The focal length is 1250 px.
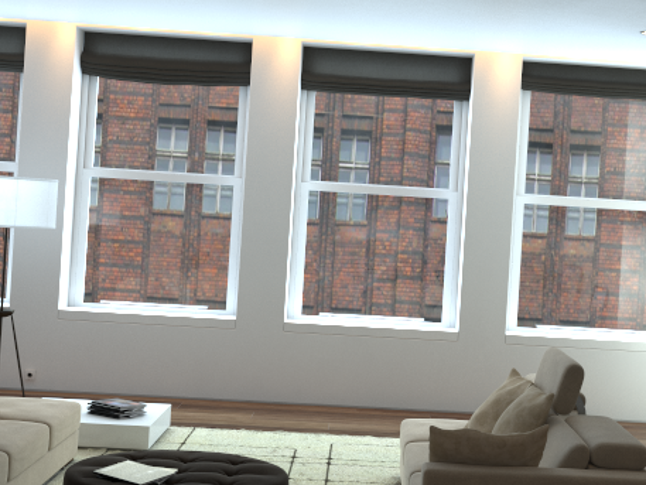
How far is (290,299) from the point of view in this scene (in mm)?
10775

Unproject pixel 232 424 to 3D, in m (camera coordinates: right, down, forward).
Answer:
(-0.66, 1.34, 9.38)

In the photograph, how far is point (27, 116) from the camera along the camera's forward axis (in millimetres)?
10476

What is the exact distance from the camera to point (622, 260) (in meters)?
10.7

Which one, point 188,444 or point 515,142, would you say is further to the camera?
point 515,142

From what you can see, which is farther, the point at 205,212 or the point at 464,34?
the point at 205,212

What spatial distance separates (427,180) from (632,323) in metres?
2.16

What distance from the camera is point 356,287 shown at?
1076 cm

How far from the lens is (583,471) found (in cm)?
529

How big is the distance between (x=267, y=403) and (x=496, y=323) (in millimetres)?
2007

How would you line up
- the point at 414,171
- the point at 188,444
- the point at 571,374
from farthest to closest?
1. the point at 414,171
2. the point at 188,444
3. the point at 571,374

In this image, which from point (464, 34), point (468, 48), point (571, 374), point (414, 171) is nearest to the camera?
point (571, 374)

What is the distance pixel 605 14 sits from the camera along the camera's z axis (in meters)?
7.93

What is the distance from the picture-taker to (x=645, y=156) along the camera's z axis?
35.0 ft

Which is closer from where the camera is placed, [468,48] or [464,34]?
[464,34]

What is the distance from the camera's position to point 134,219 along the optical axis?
10805mm

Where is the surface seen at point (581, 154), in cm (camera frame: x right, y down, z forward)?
(224, -76, 1070)

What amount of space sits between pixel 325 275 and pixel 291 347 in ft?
2.36

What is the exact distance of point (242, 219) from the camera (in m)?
10.4

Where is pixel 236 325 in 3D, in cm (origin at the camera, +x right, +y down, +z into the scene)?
(-70, 69, 1046)

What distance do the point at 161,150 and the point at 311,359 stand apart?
2.20 meters

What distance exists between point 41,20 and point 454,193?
12.0 ft

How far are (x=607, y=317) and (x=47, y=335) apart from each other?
15.4 feet
